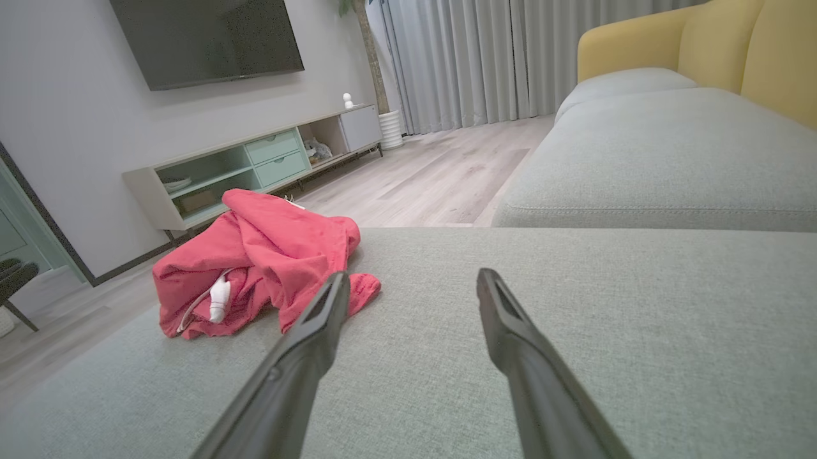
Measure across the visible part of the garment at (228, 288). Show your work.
Physical span ≈ 18.9 cm
Opposite edges: (183, 336), (306, 209)
Apparent span = sqrt((306 - 183)^2 + (336 - 209)^2) = 177 px
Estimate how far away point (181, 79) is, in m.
1.787
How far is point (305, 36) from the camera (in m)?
2.568
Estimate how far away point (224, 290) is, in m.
0.303
